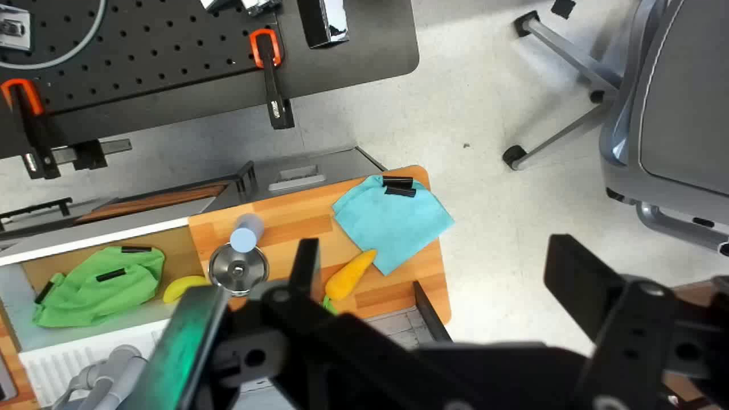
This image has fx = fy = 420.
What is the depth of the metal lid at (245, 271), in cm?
68.3
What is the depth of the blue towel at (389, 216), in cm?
69.4
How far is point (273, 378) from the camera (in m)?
0.11
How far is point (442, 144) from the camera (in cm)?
126.8
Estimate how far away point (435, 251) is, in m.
0.72
